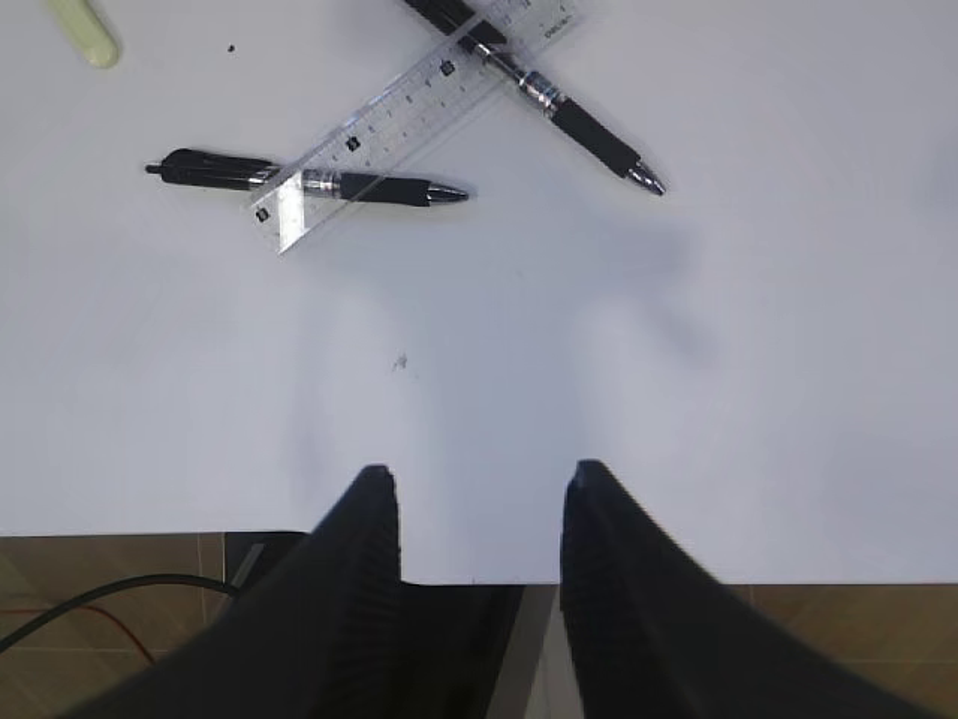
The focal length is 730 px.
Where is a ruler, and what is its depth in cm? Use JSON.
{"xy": [446, 83], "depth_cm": 30.1}
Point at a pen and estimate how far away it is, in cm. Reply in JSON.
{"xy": [484, 41], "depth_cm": 29.7}
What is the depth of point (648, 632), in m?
0.07
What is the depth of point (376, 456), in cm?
32.1
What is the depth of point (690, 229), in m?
0.29
